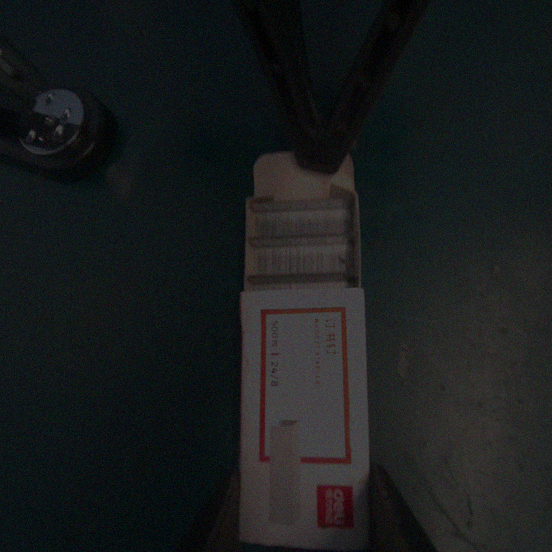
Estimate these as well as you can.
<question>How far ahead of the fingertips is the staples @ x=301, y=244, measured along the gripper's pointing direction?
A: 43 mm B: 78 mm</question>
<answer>A: 43 mm</answer>
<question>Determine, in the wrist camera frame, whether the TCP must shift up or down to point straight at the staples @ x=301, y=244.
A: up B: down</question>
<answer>A: up</answer>
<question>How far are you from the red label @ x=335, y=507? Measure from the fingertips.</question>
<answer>15 mm.</answer>
